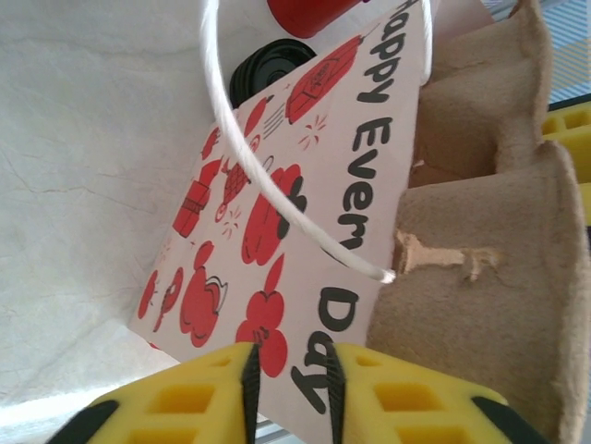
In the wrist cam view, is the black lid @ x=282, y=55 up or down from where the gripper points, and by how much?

Up: 64 mm.

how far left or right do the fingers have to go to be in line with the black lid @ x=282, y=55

Left: 8 mm.

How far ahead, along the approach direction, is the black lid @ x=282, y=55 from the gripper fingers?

331 mm.

